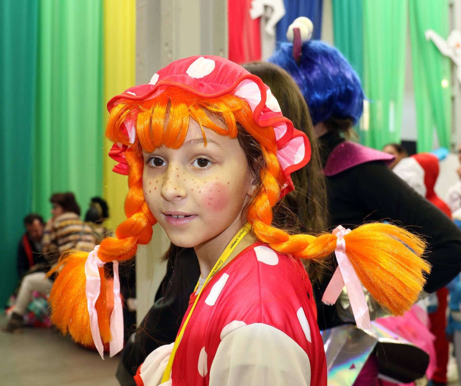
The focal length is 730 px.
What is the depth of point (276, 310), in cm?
79.2
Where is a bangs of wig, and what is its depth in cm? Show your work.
Location: (177, 119)
Edges: (109, 119), (271, 127)
Span in the image = √((271 − 109)² + (127 − 119)²) = 162 px
Actual span ≈ 19.0 cm
Distance = focal length × actual span / span in the image = 730 × 19.0 / 162 = 85.6 cm
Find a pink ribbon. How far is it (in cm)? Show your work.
Location: (94, 297)
Edges: (95, 247), (112, 356)
Span in the image = √((112 − 95)² + (356 − 247)²) = 110 px
Actual span ≈ 14.5 cm
Distance = focal length × actual span / span in the image = 730 × 14.5 / 110 = 96.2 cm
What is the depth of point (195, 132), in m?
0.842
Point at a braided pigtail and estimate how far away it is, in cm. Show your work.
Location: (108, 251)
Edges: (64, 332), (141, 155)
Span in the image = √((141 − 64)² + (332 − 155)²) = 193 px
Actual span ≈ 25.3 cm
Distance = focal length × actual span / span in the image = 730 × 25.3 / 193 = 95.7 cm
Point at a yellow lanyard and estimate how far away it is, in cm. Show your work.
Location: (211, 273)
Edges: (161, 381), (247, 223)
Span in the image = √((247 − 161)² + (381 − 223)²) = 180 px
Actual span ≈ 21.7 cm
Distance = focal length × actual span / span in the image = 730 × 21.7 / 180 = 88.0 cm
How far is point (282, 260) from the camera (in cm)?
86.0
